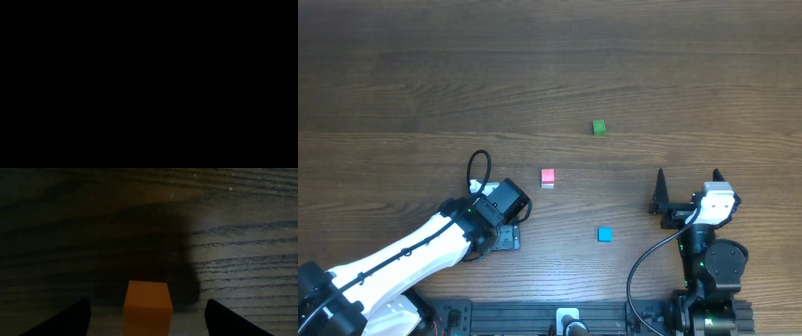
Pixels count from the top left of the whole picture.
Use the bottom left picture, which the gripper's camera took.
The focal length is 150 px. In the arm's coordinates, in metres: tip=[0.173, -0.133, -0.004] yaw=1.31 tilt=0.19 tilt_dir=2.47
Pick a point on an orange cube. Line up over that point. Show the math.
Orange cube: at (147, 305)
Where the gripper would land: (145, 308)
Offset right in the image: about 0.001 m
Offset up in the image: about 0.016 m
Image right, in the arm's axes = (cos(yaw), sin(yaw)) = (cos(1.31), sin(1.31)) = (0.258, 0.966)
Image up, in the arm's axes = (-sin(yaw), cos(yaw)) = (-0.966, 0.258)
Move = offset right * image right + offset up * image up = 0.001 * (0.258, 0.966) + 0.016 * (-0.966, 0.258) = (-0.015, 0.005) m
Goal = tip + move = (0.173, -0.133) + (-0.015, 0.005) = (0.158, -0.128) m
Distance to move = sqrt((-0.015)^2 + 0.005^2) = 0.016 m
Already lined up (within 0.02 m)? 0.016 < 0.02, so yes
